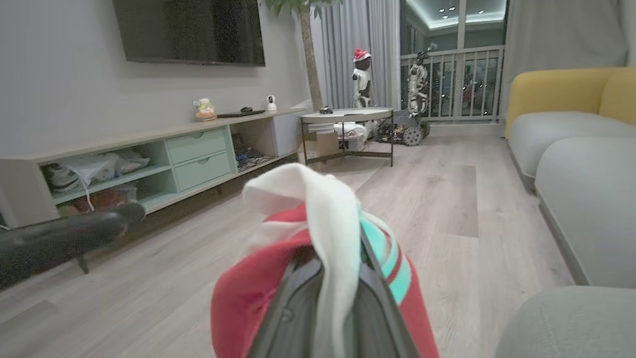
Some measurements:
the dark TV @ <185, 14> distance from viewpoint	192 centimeters
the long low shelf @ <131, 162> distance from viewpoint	154 centimeters
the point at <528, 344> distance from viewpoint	36 centimeters
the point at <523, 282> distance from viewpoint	93 centimeters
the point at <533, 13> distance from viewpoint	274 centimeters
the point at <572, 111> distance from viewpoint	211 centimeters
